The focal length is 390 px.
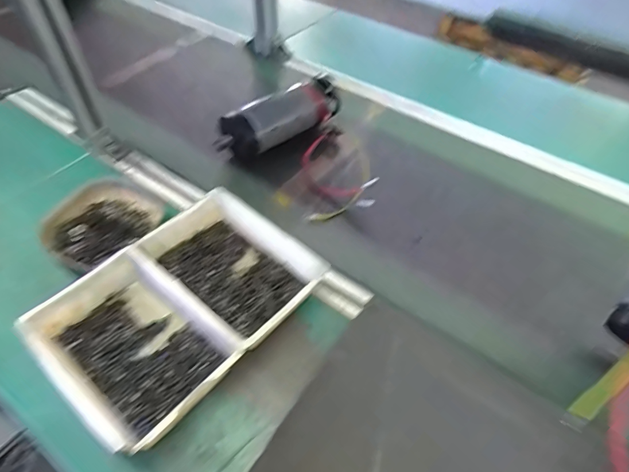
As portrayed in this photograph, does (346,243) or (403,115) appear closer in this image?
(346,243)

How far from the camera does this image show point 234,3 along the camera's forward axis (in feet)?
4.450

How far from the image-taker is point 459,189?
65.9 cm

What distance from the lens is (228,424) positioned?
0.406 meters

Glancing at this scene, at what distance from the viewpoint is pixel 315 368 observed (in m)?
0.437

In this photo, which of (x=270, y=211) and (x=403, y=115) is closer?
(x=270, y=211)

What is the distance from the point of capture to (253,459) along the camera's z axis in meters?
0.386

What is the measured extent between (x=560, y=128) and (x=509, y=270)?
61.2cm

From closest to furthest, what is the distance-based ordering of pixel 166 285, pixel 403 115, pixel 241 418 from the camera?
pixel 241 418 → pixel 166 285 → pixel 403 115

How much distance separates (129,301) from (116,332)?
0.146 feet

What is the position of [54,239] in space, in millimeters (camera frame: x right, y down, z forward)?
(-361, 4, 544)

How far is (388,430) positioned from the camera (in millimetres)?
408

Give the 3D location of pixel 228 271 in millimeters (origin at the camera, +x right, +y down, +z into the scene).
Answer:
(-112, 46, 513)

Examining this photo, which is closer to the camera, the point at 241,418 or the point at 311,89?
the point at 241,418

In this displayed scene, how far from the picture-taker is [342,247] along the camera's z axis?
56.0 cm

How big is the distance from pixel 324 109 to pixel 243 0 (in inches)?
36.74

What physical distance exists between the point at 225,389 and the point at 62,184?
44.5 cm

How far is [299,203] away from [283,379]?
0.897 feet

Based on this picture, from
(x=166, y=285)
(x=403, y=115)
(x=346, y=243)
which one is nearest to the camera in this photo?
(x=166, y=285)

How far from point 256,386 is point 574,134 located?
95.6 centimetres

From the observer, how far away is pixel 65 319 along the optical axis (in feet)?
1.489

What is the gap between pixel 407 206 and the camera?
2.026 feet

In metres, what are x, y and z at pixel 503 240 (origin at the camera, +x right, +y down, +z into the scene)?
(0.285, 0.007, 0.592)
